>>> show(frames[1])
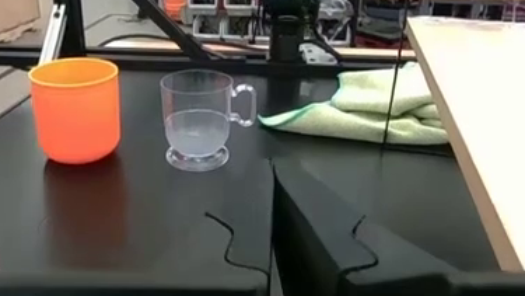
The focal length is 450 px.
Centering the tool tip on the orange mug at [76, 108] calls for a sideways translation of 154mm left.
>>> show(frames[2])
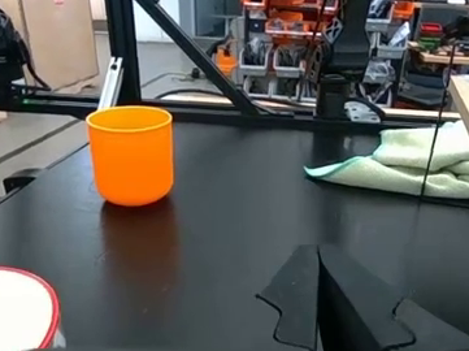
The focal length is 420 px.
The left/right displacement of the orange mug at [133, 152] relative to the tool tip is 152mm left.
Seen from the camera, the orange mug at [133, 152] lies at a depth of 417mm.
